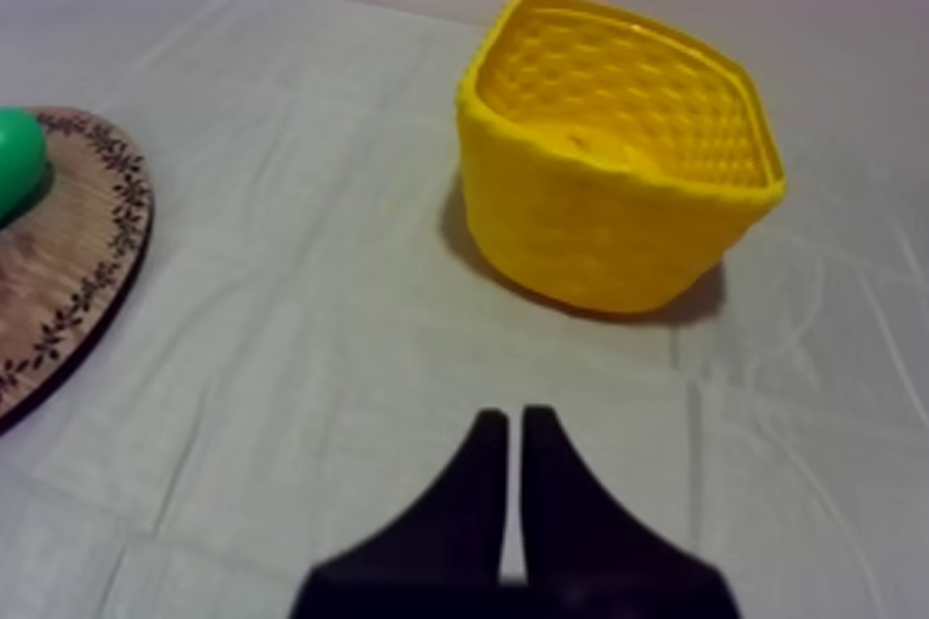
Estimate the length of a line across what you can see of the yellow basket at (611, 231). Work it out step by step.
Actual size ≈ 15.9 cm
Edge pixels: (458, 88), (746, 231)
Size in the image = √((746 - 458)² + (231 - 88)²) = 322 px
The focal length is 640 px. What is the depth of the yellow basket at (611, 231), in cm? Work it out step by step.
Depth = focal length × actual size / size in the image = 640 × 15.9 / 322 = 31.6 cm
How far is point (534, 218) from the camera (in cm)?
30.9
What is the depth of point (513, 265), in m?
0.347
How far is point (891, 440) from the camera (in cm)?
35.6
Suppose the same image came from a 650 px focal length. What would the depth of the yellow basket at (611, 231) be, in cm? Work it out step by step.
Depth = focal length × actual size / size in the image = 650 × 15.9 / 322 = 32.1 cm
